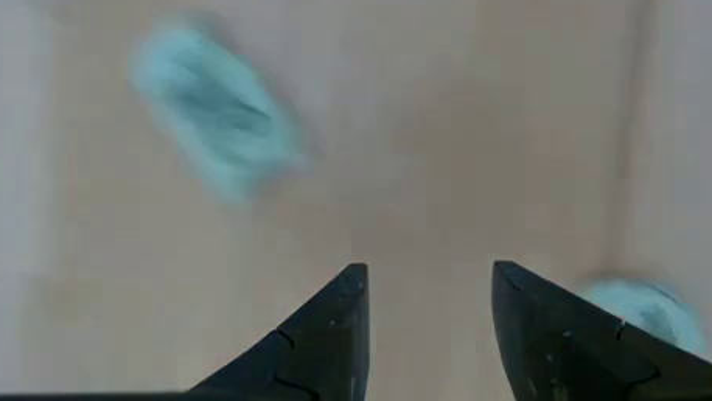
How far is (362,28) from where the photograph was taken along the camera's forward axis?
0.508 ft

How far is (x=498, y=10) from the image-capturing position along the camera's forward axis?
0.149m

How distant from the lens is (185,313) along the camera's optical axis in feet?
0.578

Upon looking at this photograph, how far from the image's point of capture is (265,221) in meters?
0.168

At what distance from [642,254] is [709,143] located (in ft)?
0.129

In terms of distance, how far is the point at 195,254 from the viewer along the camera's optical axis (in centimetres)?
17.2

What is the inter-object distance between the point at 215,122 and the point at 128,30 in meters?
0.042

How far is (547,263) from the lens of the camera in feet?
0.522

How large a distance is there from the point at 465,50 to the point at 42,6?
0.449 feet

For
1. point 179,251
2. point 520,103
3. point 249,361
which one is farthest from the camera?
point 179,251

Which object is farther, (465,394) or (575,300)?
(465,394)

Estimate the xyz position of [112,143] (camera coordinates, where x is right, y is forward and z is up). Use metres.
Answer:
(-0.080, 0.170, 0.019)

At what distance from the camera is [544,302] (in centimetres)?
8.2

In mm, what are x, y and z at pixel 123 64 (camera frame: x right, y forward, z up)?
(-75, 165, 44)

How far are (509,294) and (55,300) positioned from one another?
0.161 metres

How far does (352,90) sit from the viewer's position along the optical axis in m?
0.158

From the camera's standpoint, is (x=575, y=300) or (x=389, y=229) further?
(x=389, y=229)

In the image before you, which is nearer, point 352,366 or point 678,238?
point 352,366

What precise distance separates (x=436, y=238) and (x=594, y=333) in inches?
3.64

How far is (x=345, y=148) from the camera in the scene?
16.1 centimetres

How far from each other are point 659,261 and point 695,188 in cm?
2.5

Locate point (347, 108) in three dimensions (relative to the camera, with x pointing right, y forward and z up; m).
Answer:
(-0.003, 0.159, 0.029)

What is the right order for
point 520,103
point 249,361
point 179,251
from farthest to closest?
point 179,251, point 520,103, point 249,361
